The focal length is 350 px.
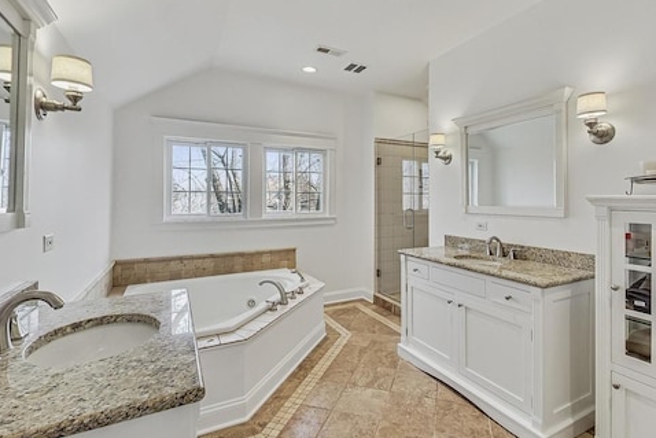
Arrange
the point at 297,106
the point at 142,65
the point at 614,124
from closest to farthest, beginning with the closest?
the point at 614,124, the point at 142,65, the point at 297,106

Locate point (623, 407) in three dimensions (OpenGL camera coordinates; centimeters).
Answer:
(143, -91, -157)

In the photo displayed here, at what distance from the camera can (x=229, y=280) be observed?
11.9 ft

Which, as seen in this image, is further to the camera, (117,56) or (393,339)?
(393,339)

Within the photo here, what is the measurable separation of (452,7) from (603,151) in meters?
1.46

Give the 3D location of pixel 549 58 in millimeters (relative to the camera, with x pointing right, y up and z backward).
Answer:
(1546, 1113, -2307)

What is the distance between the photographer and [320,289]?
3.32 m

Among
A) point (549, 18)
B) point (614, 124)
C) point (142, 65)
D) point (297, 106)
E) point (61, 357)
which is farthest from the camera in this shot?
point (297, 106)

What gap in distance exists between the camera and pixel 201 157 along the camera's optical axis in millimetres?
3918

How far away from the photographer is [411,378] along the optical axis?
255 cm

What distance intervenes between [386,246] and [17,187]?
3.60m

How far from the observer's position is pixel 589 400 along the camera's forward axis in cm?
194

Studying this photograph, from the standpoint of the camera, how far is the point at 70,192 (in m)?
2.22

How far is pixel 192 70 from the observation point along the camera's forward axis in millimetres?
3563

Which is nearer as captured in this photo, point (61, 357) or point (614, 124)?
point (61, 357)

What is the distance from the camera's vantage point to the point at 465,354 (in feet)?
7.48

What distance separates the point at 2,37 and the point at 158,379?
1.30m

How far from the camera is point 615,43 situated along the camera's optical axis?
1.95m

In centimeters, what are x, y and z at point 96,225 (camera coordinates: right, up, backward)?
(-183, -6, -288)

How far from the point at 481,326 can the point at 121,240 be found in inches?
131

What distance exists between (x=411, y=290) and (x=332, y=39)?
2.28 m

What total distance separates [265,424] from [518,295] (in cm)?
165
